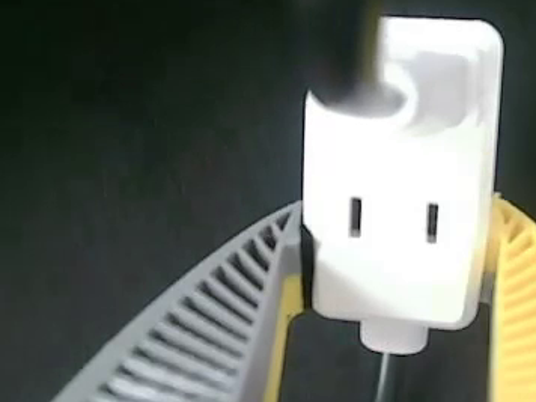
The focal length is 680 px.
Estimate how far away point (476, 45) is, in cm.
10.6
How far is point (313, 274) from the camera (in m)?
0.12
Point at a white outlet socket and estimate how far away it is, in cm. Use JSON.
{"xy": [399, 181], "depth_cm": 11.2}
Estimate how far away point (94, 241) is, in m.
0.18
